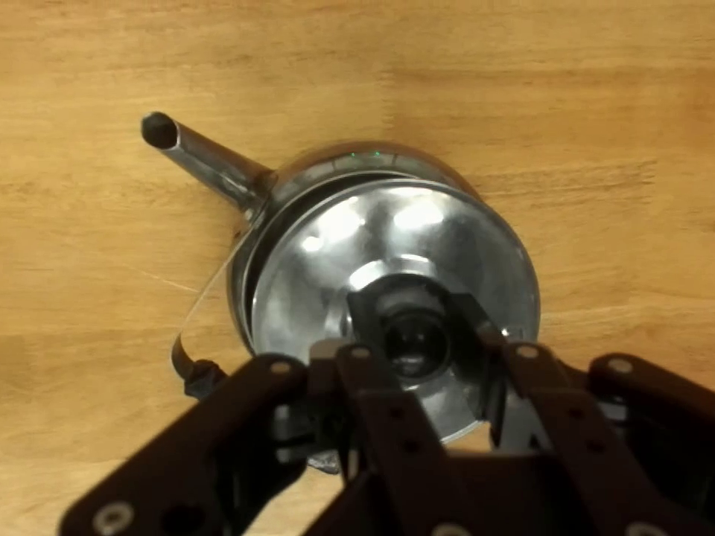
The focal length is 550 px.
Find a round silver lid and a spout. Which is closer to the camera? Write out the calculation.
Round silver lid: at (399, 225), depth ≈ 16.4 cm
Spout: at (224, 170), depth ≈ 19.8 cm
Comparison: 16.4 < 19.8
Answer: round silver lid
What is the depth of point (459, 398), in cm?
16.8
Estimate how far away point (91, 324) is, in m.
0.274
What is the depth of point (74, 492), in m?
0.300
